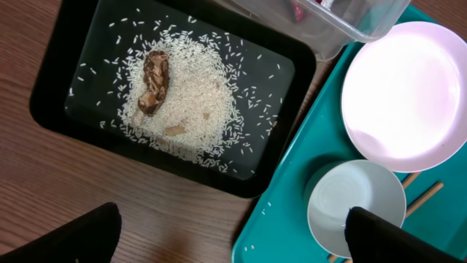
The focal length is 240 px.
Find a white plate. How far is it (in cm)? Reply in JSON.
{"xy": [404, 95], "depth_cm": 30.8}
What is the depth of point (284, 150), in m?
0.309
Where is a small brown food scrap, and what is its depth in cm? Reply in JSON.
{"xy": [151, 99], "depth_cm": 26.9}
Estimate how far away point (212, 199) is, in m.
0.312
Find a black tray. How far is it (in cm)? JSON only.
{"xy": [82, 31], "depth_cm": 26.7}
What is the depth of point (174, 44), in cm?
28.2
